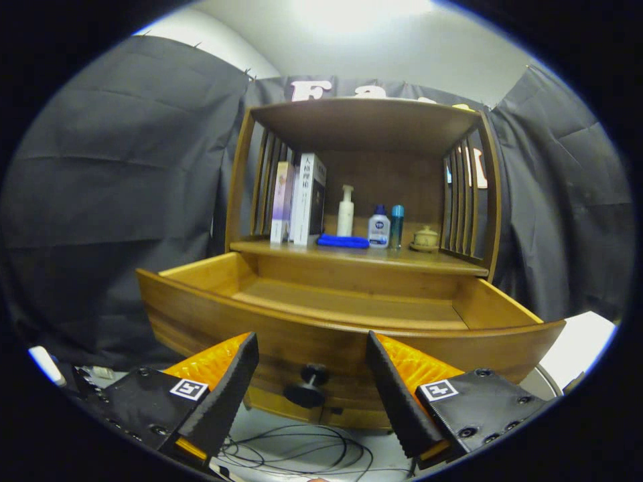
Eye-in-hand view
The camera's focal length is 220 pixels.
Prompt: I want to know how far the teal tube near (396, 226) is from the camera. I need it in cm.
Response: Its depth is about 59.6 centimetres.

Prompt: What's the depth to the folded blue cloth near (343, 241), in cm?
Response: It's about 55.9 centimetres away.

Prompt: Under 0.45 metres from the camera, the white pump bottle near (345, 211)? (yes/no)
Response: No.

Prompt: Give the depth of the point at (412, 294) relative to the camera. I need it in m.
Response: The camera is 0.450 metres from the point at (412, 294).

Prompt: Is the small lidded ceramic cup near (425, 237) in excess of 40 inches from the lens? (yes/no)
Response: No.

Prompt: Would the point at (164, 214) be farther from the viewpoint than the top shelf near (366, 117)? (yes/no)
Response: Yes.

